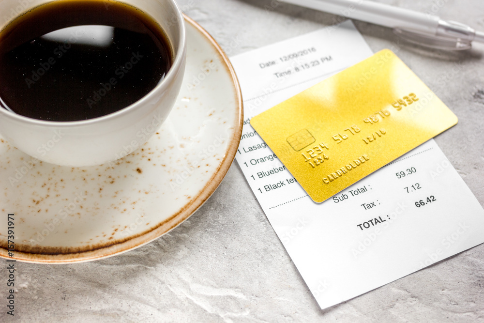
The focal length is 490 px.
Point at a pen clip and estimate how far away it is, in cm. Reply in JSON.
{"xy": [433, 39], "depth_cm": 27.5}
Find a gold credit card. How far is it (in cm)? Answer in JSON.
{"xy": [353, 123], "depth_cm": 24.1}
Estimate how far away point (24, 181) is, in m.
0.199
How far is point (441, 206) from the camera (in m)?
0.226
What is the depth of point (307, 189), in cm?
22.6
